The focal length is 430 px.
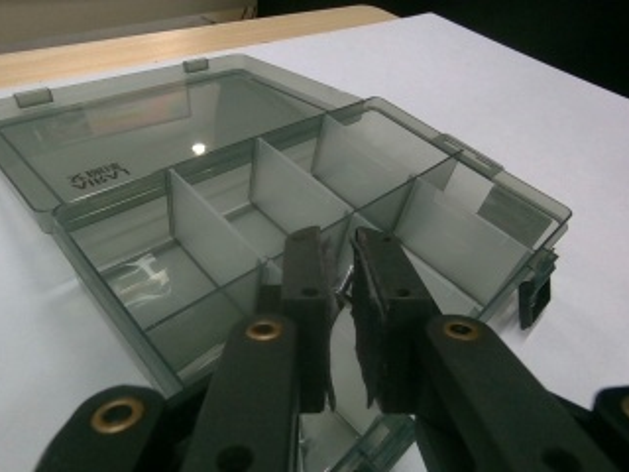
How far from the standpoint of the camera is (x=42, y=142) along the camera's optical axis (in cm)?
23.2

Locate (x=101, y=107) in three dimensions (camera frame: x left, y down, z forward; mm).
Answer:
(137, -83, 267)

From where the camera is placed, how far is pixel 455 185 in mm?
252

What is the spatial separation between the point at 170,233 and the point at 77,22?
139.6 centimetres

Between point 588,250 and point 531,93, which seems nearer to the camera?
point 588,250

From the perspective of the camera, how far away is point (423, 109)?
0.36 meters

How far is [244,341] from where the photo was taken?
0.219 feet

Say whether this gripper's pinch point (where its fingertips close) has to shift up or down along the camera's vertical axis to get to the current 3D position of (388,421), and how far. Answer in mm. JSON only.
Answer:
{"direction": "down", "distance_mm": 39}

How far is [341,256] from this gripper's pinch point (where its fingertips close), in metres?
0.08

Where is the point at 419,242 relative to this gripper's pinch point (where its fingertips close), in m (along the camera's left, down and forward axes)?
(-0.050, -0.004, 0.111)

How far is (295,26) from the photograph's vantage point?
49.1 centimetres

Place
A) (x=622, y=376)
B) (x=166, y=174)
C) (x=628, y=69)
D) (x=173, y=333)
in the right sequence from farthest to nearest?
(x=628, y=69), (x=622, y=376), (x=166, y=174), (x=173, y=333)

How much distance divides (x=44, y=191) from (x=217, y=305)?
4.89 inches

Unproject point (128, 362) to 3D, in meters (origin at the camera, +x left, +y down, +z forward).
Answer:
(0.070, 0.048, 0.158)

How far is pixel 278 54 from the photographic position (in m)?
0.39

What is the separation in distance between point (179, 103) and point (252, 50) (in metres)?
0.13

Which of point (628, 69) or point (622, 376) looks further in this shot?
point (628, 69)

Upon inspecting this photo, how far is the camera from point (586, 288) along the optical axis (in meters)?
0.24

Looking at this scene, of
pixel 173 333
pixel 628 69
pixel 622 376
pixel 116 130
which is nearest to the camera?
pixel 173 333

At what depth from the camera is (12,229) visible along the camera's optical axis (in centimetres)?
19.0

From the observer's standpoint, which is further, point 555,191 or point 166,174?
point 555,191

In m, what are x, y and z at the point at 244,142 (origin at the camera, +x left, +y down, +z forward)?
(0.034, -0.045, 0.204)

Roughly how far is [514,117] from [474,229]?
0.761 feet

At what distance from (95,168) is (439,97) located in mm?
291

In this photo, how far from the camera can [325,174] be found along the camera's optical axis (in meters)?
0.25

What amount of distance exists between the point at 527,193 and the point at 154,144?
0.21 m

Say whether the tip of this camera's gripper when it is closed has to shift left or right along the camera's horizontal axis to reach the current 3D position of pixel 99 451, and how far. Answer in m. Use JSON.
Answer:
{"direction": "left", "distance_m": 0.031}
